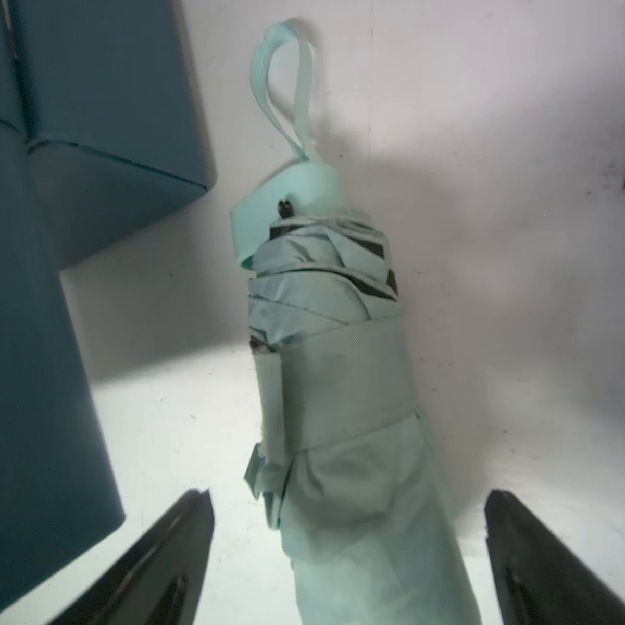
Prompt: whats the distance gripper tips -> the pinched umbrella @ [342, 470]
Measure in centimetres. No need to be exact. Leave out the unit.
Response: 1

